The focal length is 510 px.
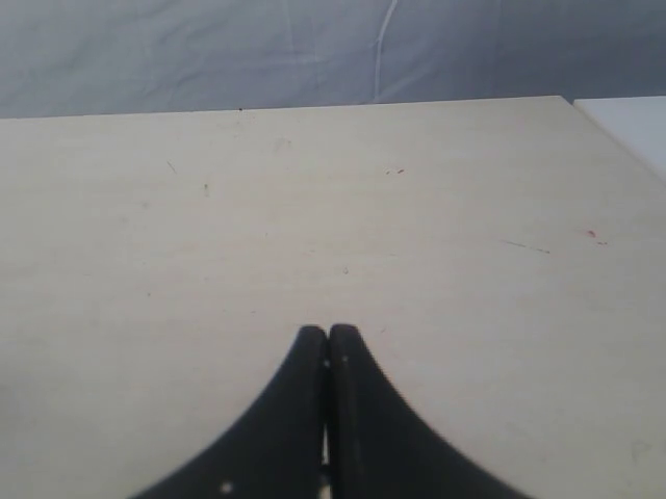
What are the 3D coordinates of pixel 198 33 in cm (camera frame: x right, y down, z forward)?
(-18.5, -27.0, 71.5)

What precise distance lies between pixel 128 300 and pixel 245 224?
0.119m

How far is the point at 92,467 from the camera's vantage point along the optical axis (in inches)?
10.96

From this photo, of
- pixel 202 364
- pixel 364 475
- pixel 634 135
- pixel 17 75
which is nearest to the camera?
pixel 364 475

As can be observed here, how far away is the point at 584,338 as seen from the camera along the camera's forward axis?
0.346 meters

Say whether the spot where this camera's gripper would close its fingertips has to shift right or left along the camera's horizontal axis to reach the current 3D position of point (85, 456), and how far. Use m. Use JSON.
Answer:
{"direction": "left", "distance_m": 0.134}

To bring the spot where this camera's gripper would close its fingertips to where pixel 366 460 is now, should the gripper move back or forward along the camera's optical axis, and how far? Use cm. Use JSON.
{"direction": "back", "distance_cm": 5.4}

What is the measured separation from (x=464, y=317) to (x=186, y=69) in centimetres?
56.5

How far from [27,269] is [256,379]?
22.2cm

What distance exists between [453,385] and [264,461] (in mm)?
273

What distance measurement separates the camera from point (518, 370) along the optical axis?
0.326m

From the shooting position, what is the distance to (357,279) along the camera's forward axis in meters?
0.395

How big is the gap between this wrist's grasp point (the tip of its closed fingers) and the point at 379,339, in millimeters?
233

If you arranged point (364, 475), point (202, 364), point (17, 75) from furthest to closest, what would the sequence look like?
point (17, 75) > point (202, 364) > point (364, 475)

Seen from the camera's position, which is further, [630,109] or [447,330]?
[630,109]

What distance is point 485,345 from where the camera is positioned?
0.342 m

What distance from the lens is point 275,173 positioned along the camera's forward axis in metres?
0.528

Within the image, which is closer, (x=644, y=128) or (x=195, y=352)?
(x=195, y=352)

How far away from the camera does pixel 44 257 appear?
1.384 feet

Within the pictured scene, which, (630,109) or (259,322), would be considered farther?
(630,109)

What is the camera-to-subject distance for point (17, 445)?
28.9cm

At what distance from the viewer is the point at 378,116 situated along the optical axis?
2.076ft

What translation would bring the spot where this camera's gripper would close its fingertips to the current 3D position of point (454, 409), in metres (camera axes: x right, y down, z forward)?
(0.073, 0.075, 0.184)

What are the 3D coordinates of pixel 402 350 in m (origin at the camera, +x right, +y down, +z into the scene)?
(0.047, 0.081, 0.339)

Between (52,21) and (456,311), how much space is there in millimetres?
661

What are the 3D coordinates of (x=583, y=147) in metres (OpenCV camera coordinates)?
(0.273, -0.089, 0.562)

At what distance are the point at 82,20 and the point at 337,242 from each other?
52.2 cm
